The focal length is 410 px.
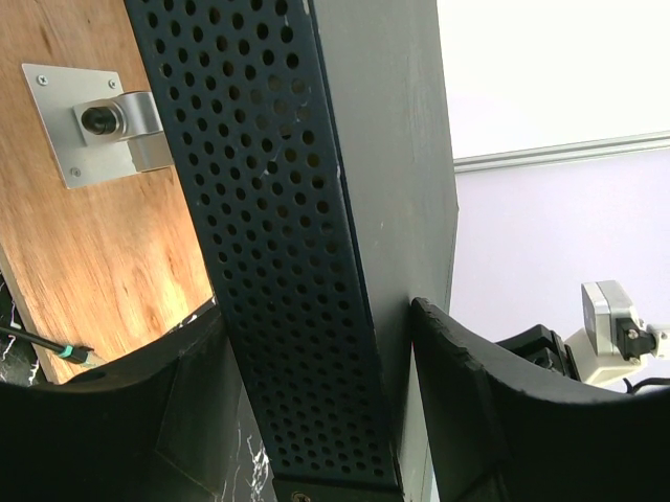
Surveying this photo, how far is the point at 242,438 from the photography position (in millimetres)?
596

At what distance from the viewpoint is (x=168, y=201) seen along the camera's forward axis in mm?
464

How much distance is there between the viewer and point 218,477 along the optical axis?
0.109 m

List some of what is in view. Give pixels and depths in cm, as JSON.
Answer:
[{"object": "metal bracket", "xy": [99, 119], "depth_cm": 33.6}]

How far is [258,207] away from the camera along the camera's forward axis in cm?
9.6

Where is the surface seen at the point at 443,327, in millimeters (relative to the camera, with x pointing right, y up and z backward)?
(30, -20, -114)

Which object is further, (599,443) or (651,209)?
(651,209)

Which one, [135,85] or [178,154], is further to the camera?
[135,85]

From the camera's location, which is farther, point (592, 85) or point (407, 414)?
point (592, 85)

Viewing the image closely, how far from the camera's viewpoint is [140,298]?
414 millimetres

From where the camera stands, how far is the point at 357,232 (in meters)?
0.094

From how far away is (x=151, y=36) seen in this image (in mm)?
89

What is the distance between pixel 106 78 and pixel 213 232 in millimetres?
386

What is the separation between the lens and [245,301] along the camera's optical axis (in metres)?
0.107

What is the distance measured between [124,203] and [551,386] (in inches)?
16.53

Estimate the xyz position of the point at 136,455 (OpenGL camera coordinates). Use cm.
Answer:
(-3.2, -3.2, -6.4)

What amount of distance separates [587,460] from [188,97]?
9.9 cm

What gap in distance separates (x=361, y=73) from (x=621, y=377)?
0.907 ft
